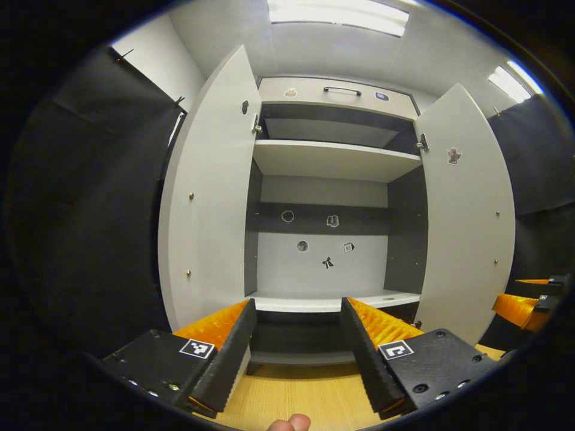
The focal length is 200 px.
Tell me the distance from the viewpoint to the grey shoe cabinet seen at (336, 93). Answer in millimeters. 437
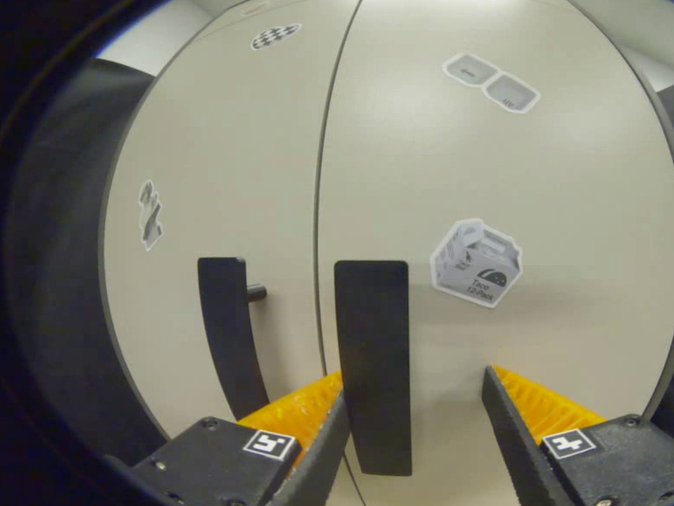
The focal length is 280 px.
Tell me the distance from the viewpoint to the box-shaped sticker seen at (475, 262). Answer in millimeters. 125
